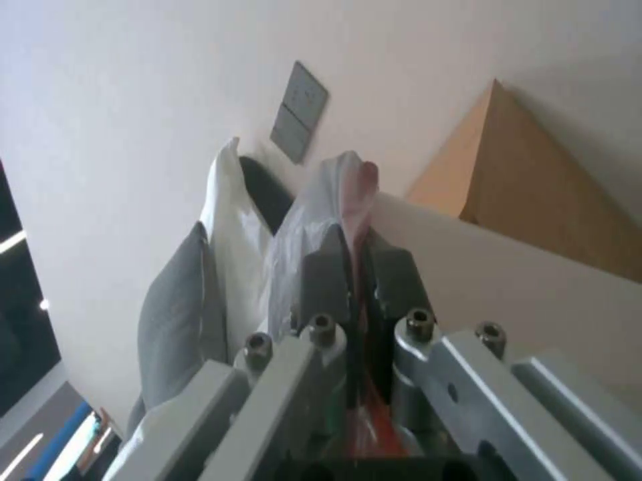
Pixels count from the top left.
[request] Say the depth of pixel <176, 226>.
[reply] 119.9 centimetres
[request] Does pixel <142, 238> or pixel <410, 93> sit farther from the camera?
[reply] Pixel <142, 238>
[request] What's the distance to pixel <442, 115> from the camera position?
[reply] 60.0 centimetres
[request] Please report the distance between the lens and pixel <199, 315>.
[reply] 53.6 centimetres
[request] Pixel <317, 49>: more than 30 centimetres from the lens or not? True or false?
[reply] True
